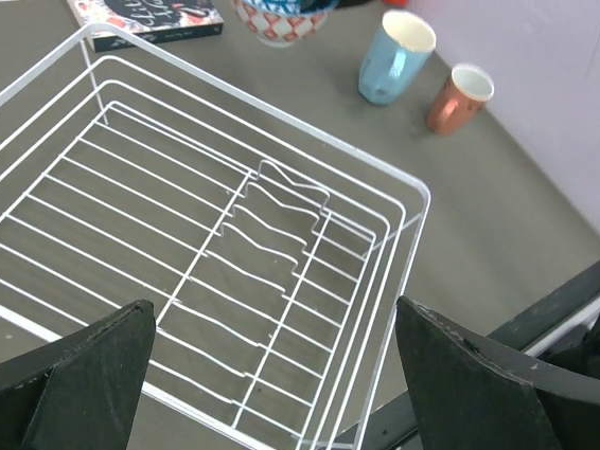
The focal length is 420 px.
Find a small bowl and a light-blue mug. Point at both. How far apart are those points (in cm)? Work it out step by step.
Small bowl: pixel (278, 23), depth ≈ 41.2 cm
Light-blue mug: pixel (403, 47), depth ≈ 55.2 cm
Difference across the image ≈ 17.7 cm
Depth difference = 55.2 - 41.2 = 14.0 cm
Straight-line distance = sqrt(difference across the image^2 + depth difference^2) = sqrt(17.7^2 + 14.0^2) = 22.6 cm
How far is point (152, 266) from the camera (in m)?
0.44
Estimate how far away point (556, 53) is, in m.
0.63
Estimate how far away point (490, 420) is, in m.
0.08
